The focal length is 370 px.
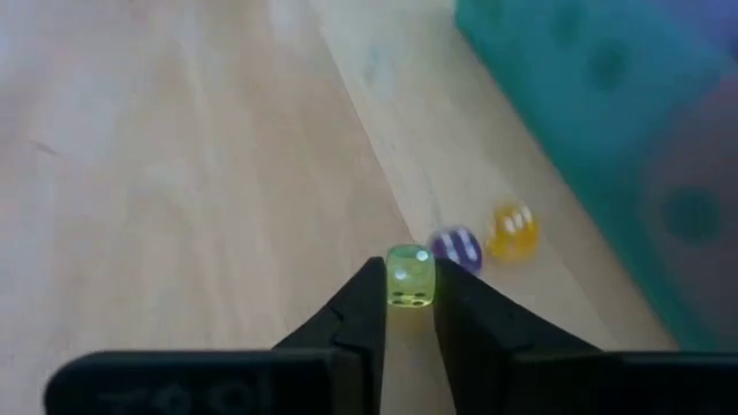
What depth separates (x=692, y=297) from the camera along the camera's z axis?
0.355 feet

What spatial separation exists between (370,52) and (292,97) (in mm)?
56

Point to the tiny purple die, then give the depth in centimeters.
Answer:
(457,249), 11.5 centimeters

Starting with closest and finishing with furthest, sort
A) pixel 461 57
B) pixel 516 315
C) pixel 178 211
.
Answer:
pixel 516 315
pixel 178 211
pixel 461 57

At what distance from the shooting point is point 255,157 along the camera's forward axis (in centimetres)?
15.4

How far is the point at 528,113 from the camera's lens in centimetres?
17.0

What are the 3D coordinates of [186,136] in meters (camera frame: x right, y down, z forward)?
(-0.080, -0.032, 0.159)

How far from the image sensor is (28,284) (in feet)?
0.383

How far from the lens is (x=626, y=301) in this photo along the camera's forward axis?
0.122 meters

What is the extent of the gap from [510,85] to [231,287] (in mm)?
153

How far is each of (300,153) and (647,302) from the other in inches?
5.37

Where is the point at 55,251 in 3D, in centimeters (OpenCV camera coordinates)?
(-10.6, 1.4, 12.4)

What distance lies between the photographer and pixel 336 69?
193mm

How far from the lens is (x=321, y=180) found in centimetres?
14.7

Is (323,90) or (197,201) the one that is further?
(323,90)

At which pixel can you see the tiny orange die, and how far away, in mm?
(512,232), 126 mm

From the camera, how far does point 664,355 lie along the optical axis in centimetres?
3.5

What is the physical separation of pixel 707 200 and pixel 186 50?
230 millimetres

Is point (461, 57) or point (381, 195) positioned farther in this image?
point (461, 57)

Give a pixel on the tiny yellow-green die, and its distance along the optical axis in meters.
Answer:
(411,278), 0.101 meters
